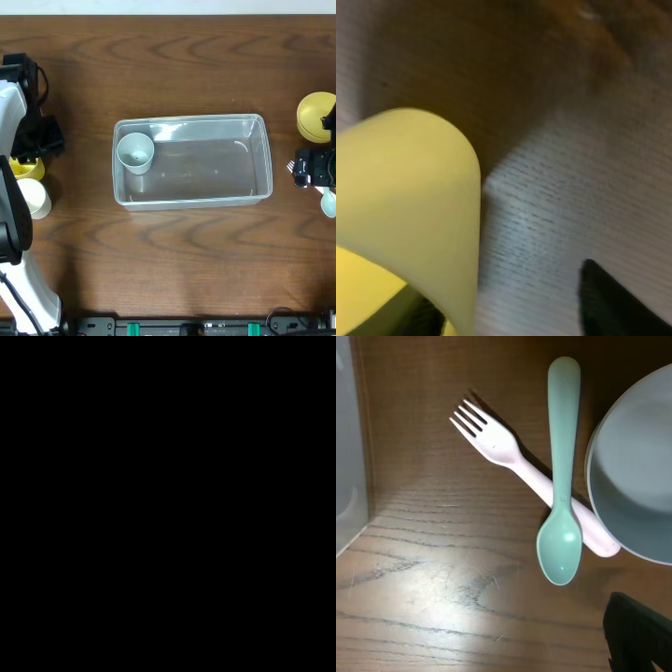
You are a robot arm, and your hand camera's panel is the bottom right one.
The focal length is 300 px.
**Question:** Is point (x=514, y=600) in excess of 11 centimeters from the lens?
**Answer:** Yep.

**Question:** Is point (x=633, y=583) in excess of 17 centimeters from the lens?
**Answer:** Yep.

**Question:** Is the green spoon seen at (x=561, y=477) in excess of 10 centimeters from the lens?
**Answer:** Yep.

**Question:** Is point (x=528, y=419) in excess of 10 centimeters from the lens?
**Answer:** Yep.

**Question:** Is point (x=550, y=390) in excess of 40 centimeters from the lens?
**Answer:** Nope.

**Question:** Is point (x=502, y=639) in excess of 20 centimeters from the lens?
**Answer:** Yep.

